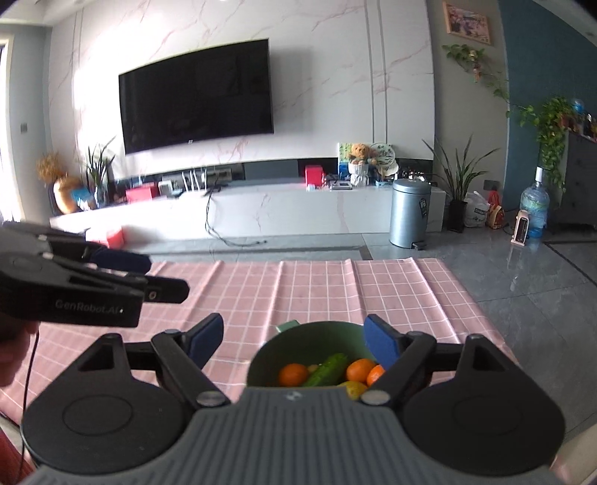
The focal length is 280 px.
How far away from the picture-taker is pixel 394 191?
64.02 inches

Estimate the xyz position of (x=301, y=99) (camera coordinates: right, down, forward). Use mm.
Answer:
(49, -1065, 1759)

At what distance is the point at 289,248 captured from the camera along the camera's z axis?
177.4cm

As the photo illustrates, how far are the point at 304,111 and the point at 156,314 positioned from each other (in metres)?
1.720

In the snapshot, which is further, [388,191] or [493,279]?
[388,191]

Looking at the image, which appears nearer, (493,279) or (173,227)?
(493,279)

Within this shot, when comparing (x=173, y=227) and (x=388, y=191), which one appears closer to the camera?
(x=388, y=191)

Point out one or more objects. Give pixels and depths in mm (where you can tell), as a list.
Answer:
- green cucumber [328, 369]: 348 mm
- metal bin [409, 212]: 1585 mm
- yellow fruit [355, 388]
- white TV bench [261, 209]: 1868 mm
- water bottle [534, 205]

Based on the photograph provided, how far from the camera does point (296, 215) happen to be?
6.172ft

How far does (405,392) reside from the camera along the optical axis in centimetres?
6.0

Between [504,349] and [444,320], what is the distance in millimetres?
140

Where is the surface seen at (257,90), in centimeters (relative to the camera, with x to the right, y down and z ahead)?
(-25.1, -108.2, 165.0)

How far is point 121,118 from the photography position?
1712 millimetres

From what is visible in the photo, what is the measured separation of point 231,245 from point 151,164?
1003 millimetres

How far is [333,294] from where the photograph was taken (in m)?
0.592

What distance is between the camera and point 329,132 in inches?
73.25

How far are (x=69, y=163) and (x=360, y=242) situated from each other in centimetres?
271.9

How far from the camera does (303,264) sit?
0.719 m
